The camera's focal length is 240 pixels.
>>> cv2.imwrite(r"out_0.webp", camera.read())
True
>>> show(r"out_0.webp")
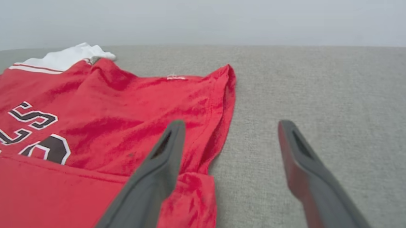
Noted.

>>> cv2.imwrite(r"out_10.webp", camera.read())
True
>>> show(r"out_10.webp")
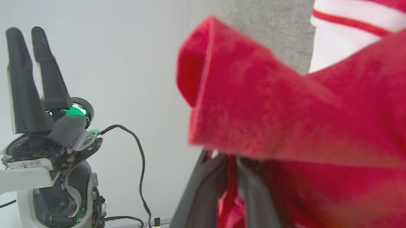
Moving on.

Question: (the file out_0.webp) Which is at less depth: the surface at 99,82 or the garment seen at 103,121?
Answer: the garment seen at 103,121

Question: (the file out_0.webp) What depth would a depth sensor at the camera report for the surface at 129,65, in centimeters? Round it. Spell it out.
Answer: thirty-eight centimetres

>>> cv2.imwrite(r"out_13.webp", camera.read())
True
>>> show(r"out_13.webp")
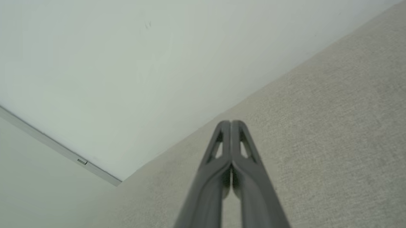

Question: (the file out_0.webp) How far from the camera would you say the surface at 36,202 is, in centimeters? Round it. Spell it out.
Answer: twenty centimetres

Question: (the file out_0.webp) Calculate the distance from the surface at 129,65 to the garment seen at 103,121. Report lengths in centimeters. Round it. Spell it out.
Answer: fifteen centimetres

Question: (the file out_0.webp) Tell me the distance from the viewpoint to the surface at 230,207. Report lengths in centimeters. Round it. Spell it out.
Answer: eighteen centimetres

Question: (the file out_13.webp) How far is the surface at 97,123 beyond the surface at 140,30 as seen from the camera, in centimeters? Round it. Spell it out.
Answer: twenty-four centimetres

